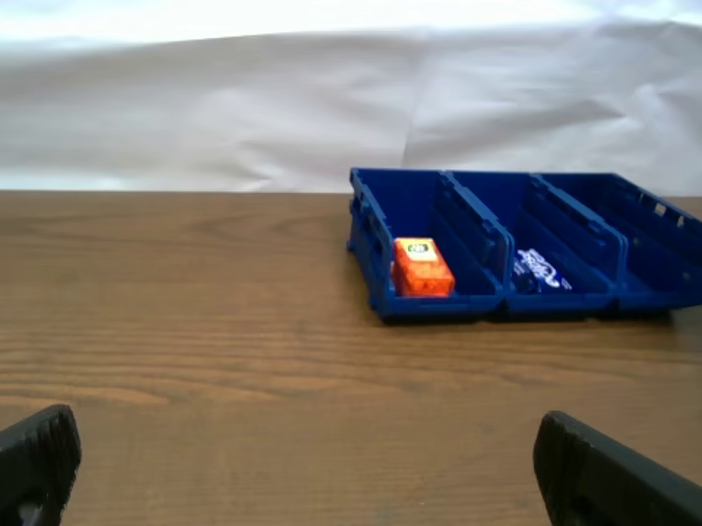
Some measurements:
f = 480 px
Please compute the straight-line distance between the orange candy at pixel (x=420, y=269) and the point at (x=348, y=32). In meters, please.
0.30
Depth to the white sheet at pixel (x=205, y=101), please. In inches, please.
21
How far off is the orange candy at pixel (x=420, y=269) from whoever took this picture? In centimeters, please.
40
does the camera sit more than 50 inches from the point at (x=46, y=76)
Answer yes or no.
no
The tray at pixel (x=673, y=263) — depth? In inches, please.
19
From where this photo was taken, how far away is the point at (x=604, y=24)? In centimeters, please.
58
